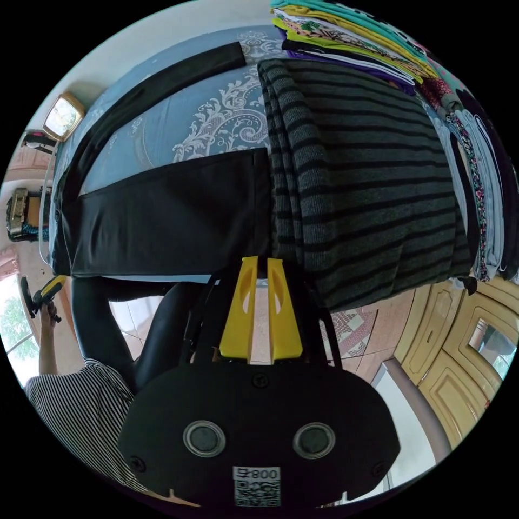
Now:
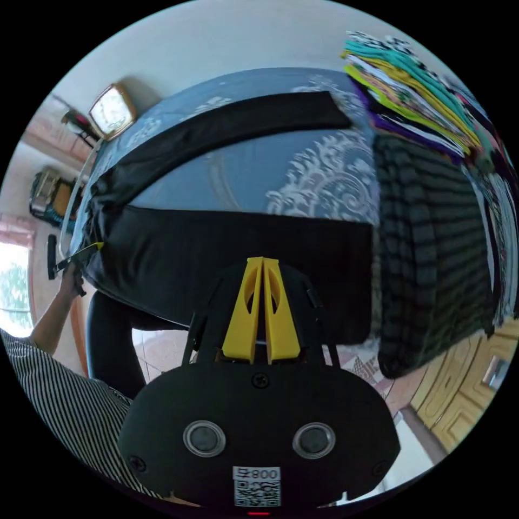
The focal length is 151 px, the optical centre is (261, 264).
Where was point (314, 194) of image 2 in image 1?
[211, 136]
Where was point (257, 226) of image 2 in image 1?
[164, 177]
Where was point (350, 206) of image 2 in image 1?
[247, 137]
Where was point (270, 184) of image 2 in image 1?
[176, 138]
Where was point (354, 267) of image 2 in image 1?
[246, 192]
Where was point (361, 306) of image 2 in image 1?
[258, 229]
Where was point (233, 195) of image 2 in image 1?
[149, 157]
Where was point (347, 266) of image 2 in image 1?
[239, 192]
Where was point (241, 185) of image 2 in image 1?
[155, 146]
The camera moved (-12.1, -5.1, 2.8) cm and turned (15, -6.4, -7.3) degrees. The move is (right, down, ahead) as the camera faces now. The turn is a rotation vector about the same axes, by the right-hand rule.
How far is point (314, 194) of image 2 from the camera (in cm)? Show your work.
Same point in image 1: (211, 136)
Lens distortion: too large to triangulate
Depth ≈ 22.3 cm
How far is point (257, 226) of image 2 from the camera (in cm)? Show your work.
Same point in image 1: (164, 177)
Lens distortion: too large to triangulate
Depth ≈ 23.2 cm
